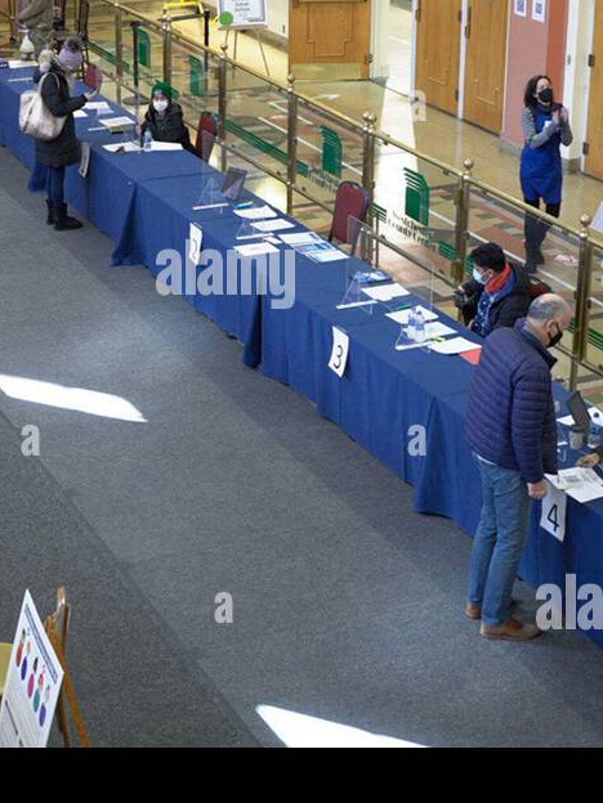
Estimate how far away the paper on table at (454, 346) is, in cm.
943.0
